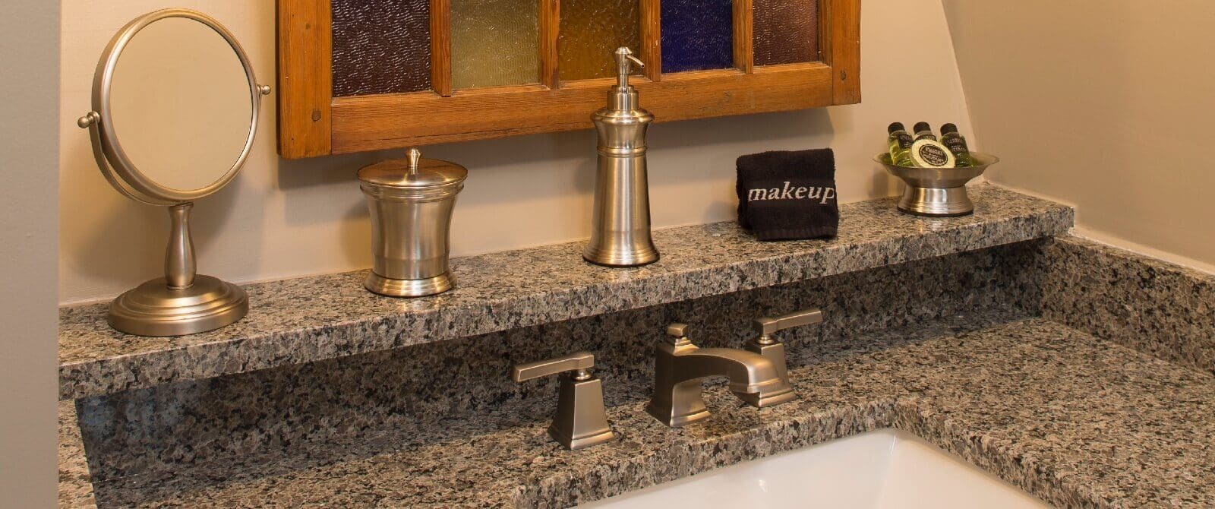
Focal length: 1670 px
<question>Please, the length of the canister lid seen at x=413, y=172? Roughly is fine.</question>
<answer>0.1 m</answer>
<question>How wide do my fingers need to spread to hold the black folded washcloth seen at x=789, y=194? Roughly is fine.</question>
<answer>0.1 m</answer>
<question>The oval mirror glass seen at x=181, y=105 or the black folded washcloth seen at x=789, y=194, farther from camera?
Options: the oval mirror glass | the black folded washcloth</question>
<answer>the black folded washcloth</answer>
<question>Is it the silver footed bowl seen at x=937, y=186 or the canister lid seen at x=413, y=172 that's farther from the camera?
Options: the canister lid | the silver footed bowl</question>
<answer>the silver footed bowl</answer>
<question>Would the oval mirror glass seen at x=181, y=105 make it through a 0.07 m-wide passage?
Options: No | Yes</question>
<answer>No</answer>
